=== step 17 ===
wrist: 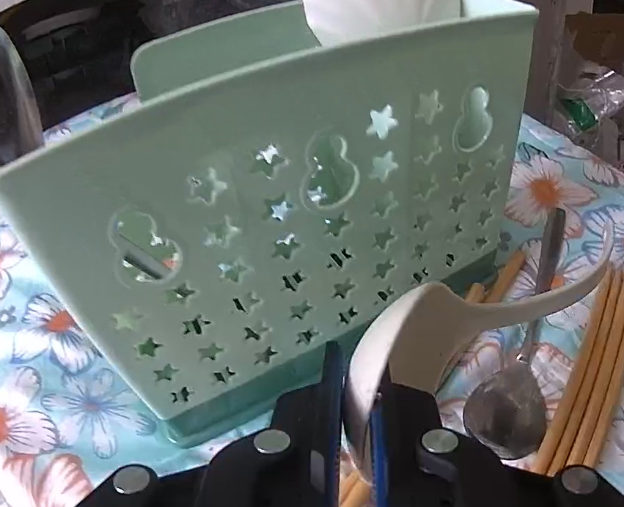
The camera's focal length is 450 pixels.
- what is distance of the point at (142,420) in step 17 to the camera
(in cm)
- 18.6 centimeters.
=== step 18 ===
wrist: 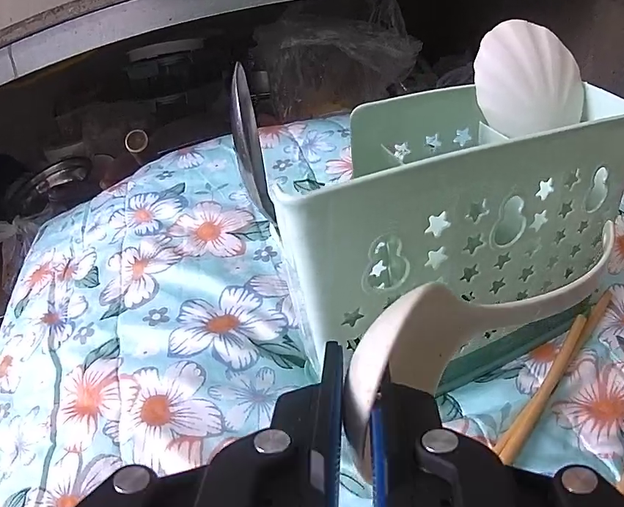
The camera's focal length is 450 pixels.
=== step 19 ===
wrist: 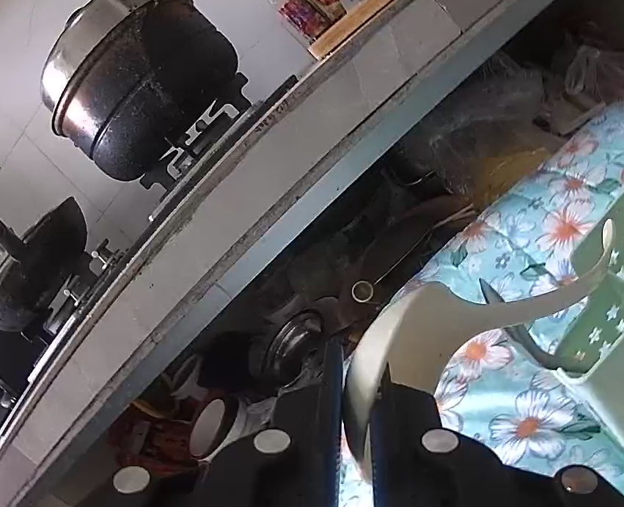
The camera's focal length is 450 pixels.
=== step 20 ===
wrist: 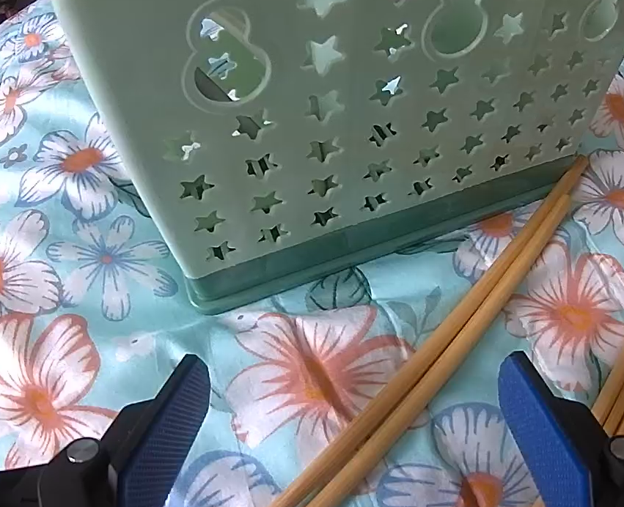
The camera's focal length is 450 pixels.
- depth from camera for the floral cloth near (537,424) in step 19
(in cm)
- 28.5 centimeters.
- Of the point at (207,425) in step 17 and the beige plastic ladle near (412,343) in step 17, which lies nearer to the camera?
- The beige plastic ladle near (412,343) in step 17.
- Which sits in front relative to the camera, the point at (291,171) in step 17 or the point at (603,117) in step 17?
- The point at (291,171) in step 17.
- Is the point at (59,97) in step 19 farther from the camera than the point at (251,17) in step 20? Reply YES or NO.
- YES.
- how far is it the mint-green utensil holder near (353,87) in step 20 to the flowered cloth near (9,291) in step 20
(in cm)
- 15.3 centimeters.
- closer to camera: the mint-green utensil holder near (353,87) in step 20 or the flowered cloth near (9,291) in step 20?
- The mint-green utensil holder.
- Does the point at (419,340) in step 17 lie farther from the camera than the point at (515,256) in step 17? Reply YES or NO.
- NO.
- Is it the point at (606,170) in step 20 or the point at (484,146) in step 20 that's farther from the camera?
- The point at (606,170) in step 20.
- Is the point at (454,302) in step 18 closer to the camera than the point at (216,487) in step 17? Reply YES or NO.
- NO.
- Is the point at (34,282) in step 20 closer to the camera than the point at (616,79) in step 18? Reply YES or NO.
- YES.
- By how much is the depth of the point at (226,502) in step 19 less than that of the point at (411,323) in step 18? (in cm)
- 5.3 centimeters.
